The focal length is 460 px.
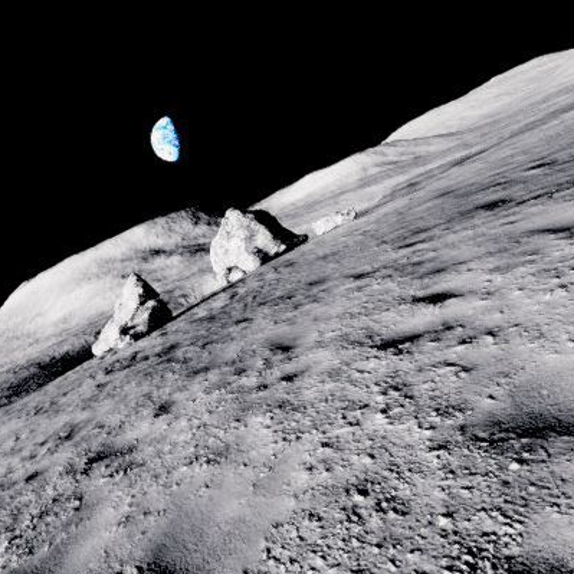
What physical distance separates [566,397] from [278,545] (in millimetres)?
2026

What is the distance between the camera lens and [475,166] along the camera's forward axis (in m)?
18.9

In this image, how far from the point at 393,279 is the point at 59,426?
7.01 metres

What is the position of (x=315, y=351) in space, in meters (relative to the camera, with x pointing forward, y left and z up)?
(5.84, -0.38, -0.84)

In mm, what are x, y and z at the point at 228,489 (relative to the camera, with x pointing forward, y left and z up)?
(3723, 474, -1667)

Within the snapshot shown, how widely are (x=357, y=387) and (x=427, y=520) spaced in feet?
6.21

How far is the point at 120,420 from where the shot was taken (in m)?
7.19

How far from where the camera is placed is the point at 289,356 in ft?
20.3

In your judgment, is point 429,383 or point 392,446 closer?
point 392,446

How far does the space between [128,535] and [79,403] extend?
771 centimetres

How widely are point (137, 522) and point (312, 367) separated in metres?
2.40

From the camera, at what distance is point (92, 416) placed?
8.38 m

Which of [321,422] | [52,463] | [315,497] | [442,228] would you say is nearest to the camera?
[315,497]

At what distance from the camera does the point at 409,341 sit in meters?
4.74

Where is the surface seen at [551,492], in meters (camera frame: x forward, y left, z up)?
(2.21, -1.32, -1.03)

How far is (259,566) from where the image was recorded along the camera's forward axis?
2.72m

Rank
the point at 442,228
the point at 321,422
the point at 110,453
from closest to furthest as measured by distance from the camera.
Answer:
the point at 321,422 < the point at 110,453 < the point at 442,228

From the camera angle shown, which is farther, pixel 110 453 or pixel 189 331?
pixel 189 331

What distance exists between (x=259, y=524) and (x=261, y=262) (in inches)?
1353

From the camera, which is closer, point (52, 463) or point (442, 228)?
point (52, 463)

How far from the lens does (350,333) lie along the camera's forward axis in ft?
19.3

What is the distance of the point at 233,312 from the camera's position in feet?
41.4

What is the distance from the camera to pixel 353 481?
10.00ft
